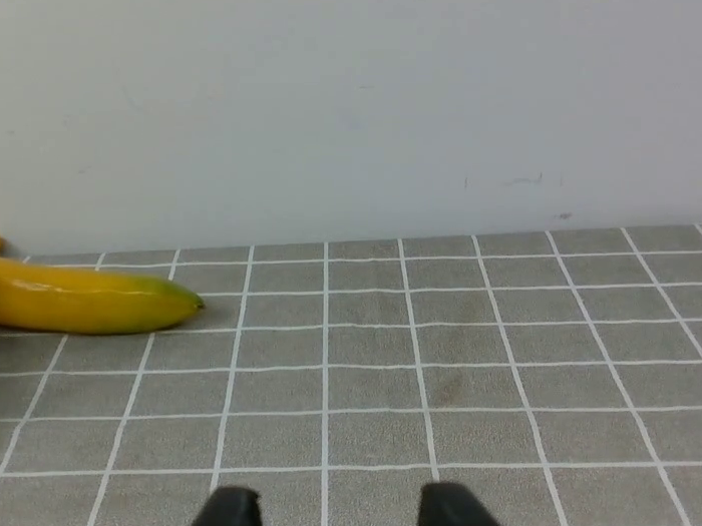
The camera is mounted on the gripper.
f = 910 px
> If you measured from the camera, would the spot at pixel (126, 160) or the spot at pixel (65, 429) be closer? Answer in JSON.
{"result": "spot at pixel (65, 429)"}
> camera to the spot at pixel (220, 164) longer than camera to the spot at pixel (201, 402)? Answer in JSON.
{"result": true}
> How far off is the spot at pixel (665, 240) from the spot at pixel (559, 456)? Answer in centimeters. Answer in JSON.
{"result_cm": 22.9}
> Estimate the camera's range to the spot at pixel (665, 240). Answer in centimeters. Answer in JSON.
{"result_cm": 57.5}
> Could you estimate how far the spot at pixel (589, 232) is from the camera? Answer in centimeters. Answer in JSON.
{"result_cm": 58.7}
> For the log: distance between the spot at pixel (201, 402) and the spot at pixel (65, 429)? Answer in centimeters. Answer in JSON.
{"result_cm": 6.4}
> the depth at the spot at pixel (559, 456)? Answer in centimeters. Answer in JSON.
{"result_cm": 39.5}
